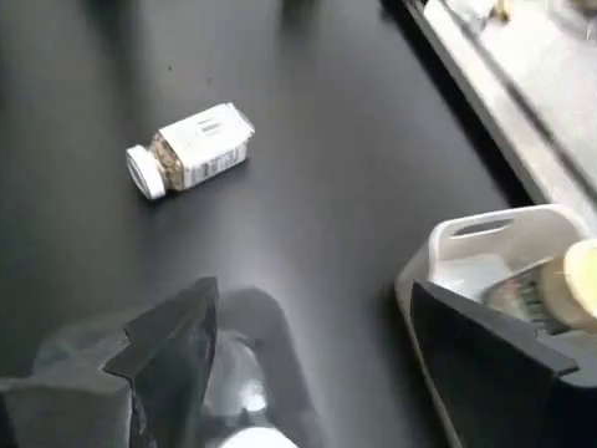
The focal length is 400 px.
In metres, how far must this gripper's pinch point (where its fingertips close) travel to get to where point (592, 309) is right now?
0.230

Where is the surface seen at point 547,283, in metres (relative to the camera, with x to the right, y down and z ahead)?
(0.170, 0.040, 0.279)

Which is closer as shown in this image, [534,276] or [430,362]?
[430,362]

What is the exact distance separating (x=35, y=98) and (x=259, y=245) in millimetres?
260

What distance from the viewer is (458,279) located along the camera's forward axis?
37.4 cm

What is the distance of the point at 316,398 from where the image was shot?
11.92 inches

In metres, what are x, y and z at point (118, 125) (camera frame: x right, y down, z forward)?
(-0.173, -0.095, 0.376)

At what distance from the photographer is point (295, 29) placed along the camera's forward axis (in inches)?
19.56

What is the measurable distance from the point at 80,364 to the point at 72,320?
0.886ft

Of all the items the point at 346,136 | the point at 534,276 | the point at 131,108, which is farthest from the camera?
the point at 346,136

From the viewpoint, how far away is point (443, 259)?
37.0 centimetres

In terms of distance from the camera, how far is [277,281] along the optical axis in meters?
0.339

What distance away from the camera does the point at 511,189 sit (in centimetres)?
44.2

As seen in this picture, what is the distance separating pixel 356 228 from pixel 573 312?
17.8 centimetres

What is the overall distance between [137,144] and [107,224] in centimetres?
8.6

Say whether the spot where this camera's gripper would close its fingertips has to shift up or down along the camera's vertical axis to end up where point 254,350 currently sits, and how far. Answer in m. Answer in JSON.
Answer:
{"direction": "down", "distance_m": 0.079}

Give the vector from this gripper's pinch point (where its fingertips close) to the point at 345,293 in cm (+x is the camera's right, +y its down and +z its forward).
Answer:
(3.5, 4.1, 23.8)

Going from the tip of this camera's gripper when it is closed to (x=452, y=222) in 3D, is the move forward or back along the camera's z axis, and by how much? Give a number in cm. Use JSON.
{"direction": "forward", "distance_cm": 18.9}

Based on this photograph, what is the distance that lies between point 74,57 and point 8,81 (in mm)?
67

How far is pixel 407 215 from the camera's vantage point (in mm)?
399

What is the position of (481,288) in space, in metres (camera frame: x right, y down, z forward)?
(0.168, 0.059, 0.374)

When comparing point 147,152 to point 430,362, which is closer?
point 430,362

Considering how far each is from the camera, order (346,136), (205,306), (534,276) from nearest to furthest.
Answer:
(205,306) → (534,276) → (346,136)

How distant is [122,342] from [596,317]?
0.288 m

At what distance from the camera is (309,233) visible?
0.367 metres

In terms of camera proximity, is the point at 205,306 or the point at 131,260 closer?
the point at 205,306

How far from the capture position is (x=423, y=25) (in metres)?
0.526
